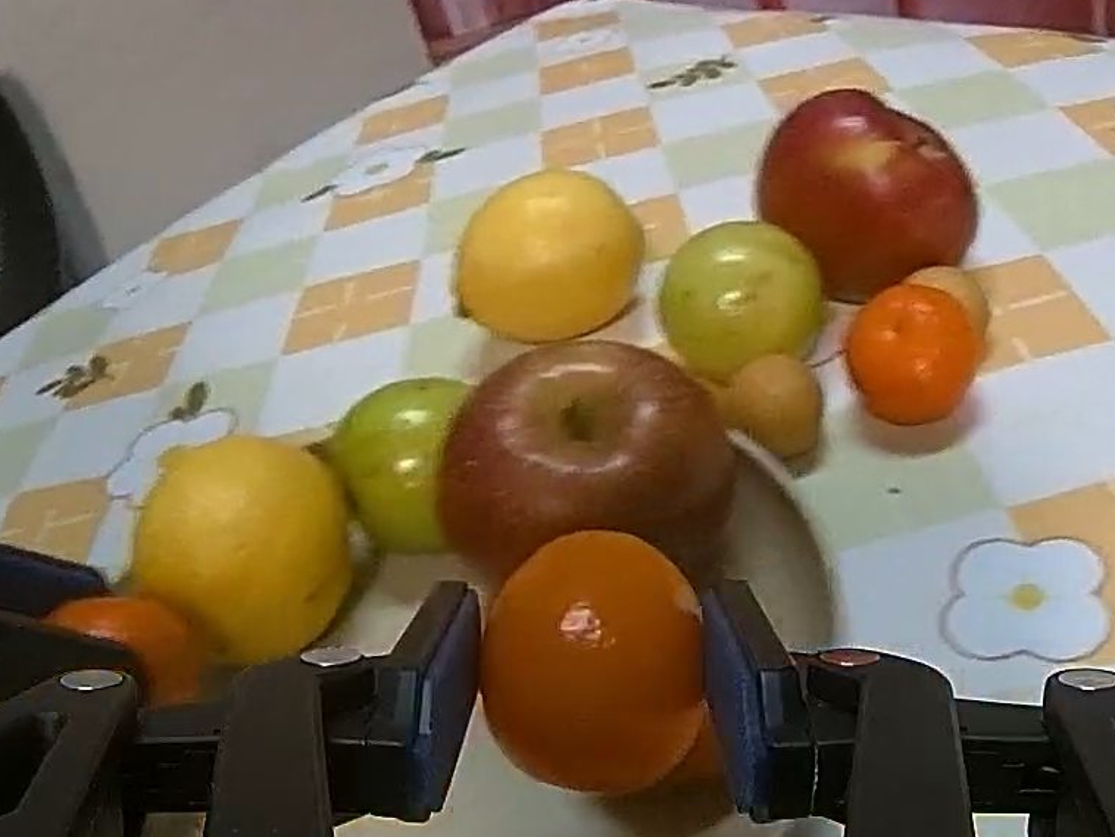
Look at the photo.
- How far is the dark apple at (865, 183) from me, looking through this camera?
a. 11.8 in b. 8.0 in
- a
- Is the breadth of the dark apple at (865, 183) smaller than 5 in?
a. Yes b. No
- a
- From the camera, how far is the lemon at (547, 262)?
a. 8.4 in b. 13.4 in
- b
